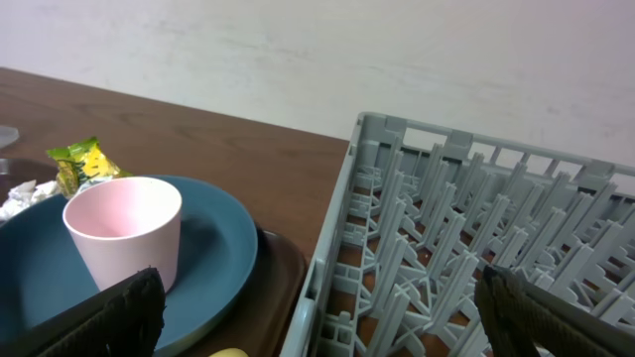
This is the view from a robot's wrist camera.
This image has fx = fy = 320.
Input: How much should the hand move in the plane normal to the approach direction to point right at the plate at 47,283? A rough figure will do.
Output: 0.22 metres to the left, then 0.11 metres down.
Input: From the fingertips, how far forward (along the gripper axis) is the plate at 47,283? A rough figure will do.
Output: Around 0.13 metres.
